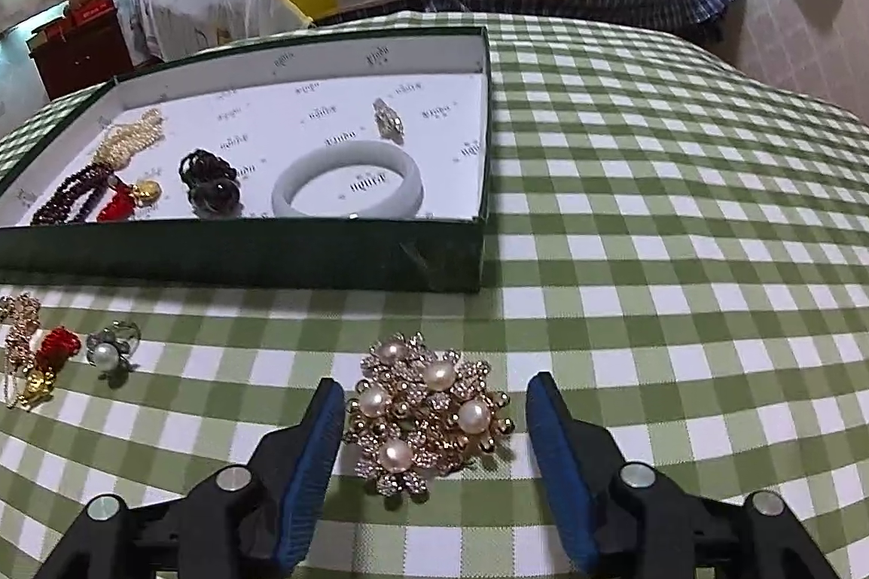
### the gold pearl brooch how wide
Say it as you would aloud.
Five centimetres.

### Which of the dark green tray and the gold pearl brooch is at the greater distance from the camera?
The dark green tray.

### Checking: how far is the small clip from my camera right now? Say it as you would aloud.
Twenty-five centimetres.

